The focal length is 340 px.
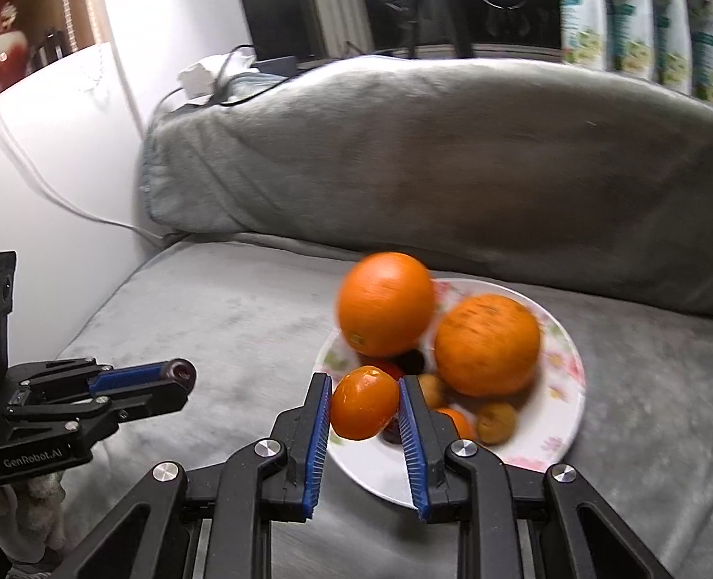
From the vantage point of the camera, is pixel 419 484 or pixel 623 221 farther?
pixel 623 221

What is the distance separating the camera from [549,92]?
0.18 m

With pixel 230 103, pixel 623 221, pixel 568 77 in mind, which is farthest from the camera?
pixel 230 103

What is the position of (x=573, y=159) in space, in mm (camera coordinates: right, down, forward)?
(160, -98, 198)

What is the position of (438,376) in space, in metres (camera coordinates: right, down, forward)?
(0.053, 0.056, 0.209)

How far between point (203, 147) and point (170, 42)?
0.946ft

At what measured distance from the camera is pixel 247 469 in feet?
0.23

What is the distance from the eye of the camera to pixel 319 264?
37.5 centimetres

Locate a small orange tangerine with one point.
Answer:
(363, 404)

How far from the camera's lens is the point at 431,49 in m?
0.81

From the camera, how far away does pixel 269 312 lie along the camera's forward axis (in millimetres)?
328

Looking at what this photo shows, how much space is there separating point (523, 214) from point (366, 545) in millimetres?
263

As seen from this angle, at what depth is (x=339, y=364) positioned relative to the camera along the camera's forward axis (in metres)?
0.23

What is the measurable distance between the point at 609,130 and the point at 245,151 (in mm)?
348

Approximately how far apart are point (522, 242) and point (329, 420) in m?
0.23

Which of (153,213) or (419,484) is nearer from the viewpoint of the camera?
(419,484)

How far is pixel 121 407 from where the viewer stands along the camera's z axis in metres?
0.13

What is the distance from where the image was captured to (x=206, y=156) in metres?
0.38
